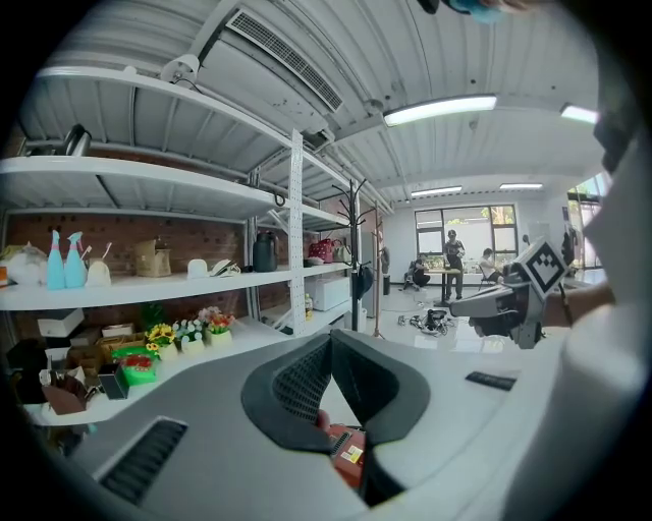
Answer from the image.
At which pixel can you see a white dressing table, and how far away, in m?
white dressing table not visible
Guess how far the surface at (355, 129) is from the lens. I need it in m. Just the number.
1.62
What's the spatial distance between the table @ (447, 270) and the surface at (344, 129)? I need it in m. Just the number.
3.22
